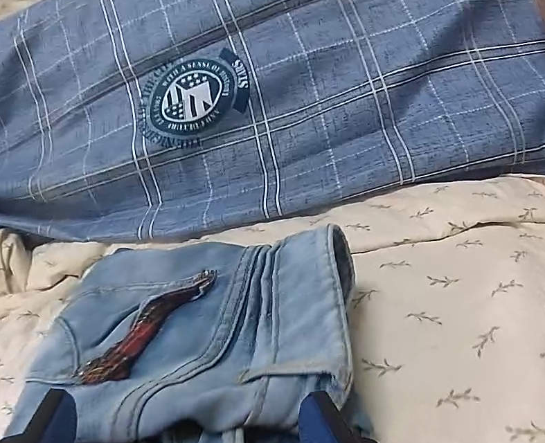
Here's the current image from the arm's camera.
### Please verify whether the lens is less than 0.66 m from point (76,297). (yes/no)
yes

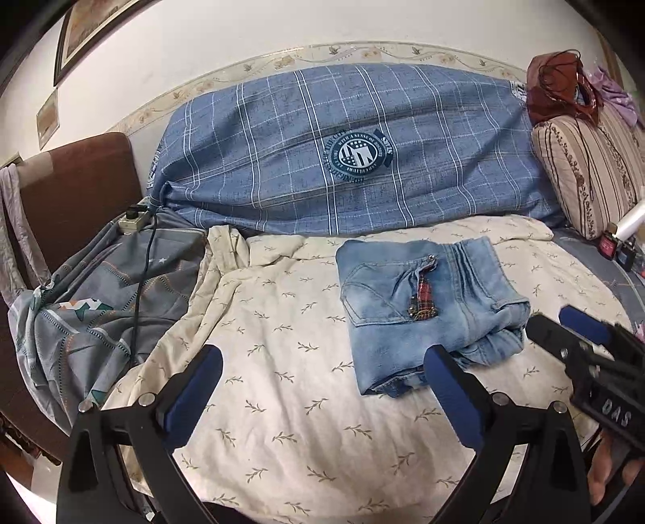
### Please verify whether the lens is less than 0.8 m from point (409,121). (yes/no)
yes

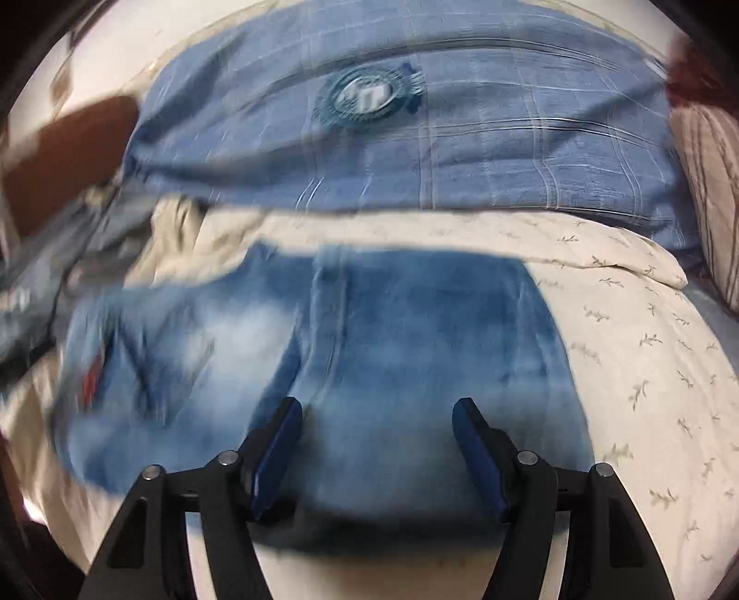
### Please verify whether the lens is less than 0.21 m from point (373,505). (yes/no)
yes

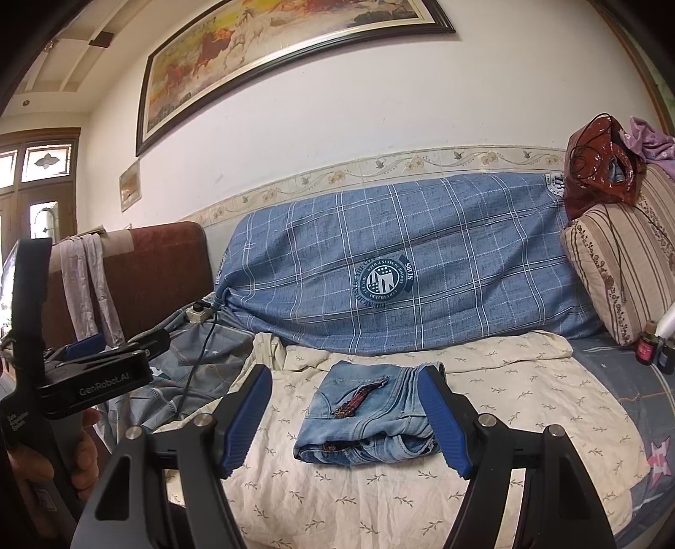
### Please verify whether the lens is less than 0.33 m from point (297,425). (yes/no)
no

